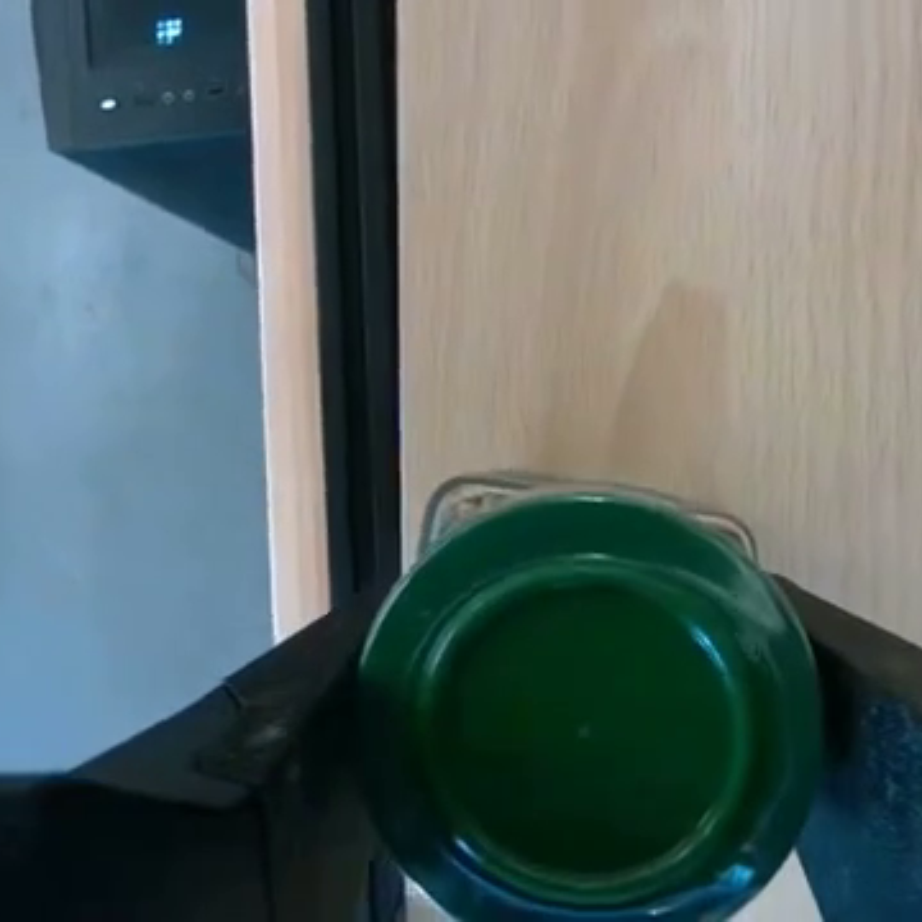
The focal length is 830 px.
Input: Are my fingertips within 2 centimetres of the green-lidded jar at 590,705? (Y/N)
Output: N
